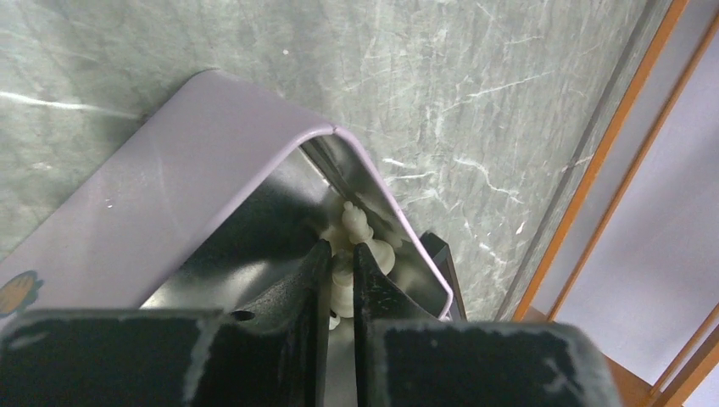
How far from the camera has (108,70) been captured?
8.3 cm

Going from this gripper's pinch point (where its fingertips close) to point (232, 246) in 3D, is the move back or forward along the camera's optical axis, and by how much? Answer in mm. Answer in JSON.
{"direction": "back", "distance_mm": 25}

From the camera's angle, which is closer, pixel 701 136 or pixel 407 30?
pixel 407 30

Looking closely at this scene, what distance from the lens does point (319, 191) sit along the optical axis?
0.138 meters

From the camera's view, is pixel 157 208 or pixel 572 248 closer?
pixel 157 208

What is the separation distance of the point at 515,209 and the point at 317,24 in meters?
0.238

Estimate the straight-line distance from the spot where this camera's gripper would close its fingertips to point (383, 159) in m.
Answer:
0.042

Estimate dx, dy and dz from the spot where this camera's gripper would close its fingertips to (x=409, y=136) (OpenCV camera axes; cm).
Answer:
(2.9, -4.8, 1.5)

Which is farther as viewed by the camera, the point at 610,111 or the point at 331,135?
the point at 610,111

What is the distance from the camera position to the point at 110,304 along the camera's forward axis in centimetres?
6.3

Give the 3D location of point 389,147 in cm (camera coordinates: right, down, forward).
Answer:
(1.3, -2.5, 15.8)

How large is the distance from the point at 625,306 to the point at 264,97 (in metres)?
0.634

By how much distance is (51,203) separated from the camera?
87mm

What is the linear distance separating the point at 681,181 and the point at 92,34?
0.569 m

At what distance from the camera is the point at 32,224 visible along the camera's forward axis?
0.086 m

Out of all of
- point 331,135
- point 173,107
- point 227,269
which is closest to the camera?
point 331,135

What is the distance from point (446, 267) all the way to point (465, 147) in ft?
0.226

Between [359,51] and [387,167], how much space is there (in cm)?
5.4

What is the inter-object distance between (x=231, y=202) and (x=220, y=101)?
1.24 inches

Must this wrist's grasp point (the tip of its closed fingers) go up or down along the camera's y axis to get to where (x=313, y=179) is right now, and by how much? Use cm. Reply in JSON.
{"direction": "up", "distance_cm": 2.7}

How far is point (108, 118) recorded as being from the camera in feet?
0.285

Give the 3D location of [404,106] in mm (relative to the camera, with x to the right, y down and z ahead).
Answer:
(19, -41, 153)

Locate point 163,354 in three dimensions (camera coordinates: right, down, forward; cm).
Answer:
(-1.8, 1.3, 3.3)

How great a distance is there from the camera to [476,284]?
1.028 ft

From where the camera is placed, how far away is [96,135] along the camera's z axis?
8.7 centimetres

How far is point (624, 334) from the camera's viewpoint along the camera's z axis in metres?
0.546

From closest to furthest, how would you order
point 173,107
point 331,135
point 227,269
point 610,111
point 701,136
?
point 331,135 < point 173,107 < point 227,269 < point 610,111 < point 701,136
